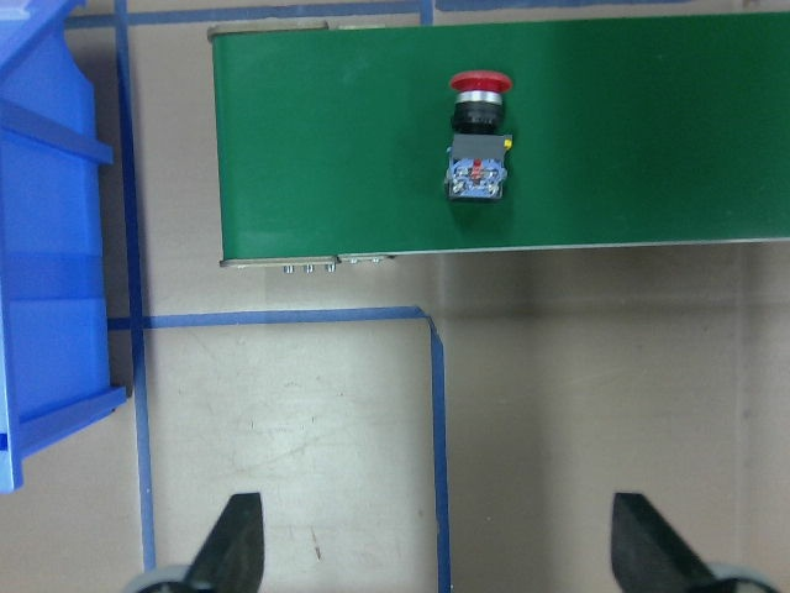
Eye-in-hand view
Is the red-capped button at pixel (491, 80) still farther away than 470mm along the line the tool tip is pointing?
no

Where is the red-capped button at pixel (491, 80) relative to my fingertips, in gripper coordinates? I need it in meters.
0.047 to the right; 0.174 up; 0.235 forward

